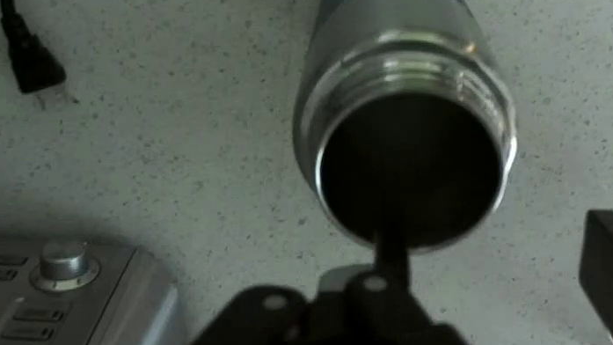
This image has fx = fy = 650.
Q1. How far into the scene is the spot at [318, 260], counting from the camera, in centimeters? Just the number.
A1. 44.0

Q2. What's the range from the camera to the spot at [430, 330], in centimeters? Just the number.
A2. 10.1

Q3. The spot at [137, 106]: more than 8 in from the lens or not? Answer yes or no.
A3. Yes

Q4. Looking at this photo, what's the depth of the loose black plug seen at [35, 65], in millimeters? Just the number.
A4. 364

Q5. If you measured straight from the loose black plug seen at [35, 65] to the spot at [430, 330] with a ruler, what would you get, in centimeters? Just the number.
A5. 32.0

